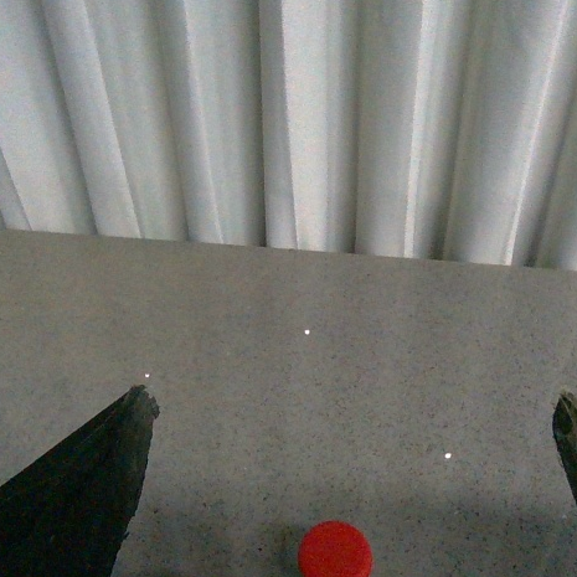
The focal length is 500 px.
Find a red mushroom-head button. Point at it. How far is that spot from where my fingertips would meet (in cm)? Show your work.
Where the fingertips would meet: pixel (347, 405), depth: about 10.2 cm
Red mushroom-head button: pixel (335, 556), depth: about 24.4 cm
Forward = object depth - fingertip depth = 24.4 - 10.2 = 14.2 cm
Right of the fingertips: about 0.7 cm
Down from the fingertips: about 10.5 cm
Straight-line distance = sqrt(forward^2 + right^2 + down^2) = sqrt(14.2^2 + 0.7^2 + 10.5^2) = 17.7 cm
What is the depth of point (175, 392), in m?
0.461
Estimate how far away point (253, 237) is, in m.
0.742
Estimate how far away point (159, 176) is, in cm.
71.1
